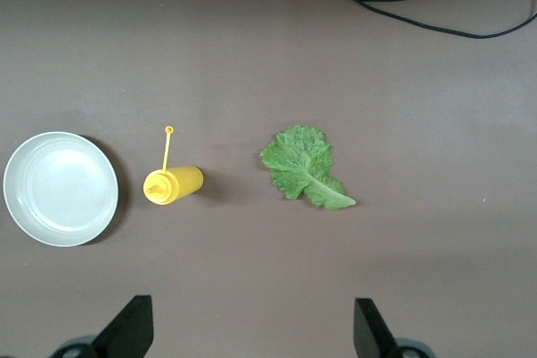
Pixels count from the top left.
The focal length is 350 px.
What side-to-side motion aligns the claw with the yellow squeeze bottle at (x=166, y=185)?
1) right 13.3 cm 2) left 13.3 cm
2
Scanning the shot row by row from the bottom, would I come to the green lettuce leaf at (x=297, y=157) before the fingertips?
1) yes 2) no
2
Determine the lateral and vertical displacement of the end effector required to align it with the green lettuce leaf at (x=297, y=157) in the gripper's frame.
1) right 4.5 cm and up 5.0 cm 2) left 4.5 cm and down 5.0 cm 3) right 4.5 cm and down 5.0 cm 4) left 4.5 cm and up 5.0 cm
1
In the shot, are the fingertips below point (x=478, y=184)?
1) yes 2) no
1
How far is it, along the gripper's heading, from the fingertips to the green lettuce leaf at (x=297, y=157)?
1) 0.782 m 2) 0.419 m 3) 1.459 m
2
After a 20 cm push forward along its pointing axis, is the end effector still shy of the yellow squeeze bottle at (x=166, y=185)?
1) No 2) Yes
2
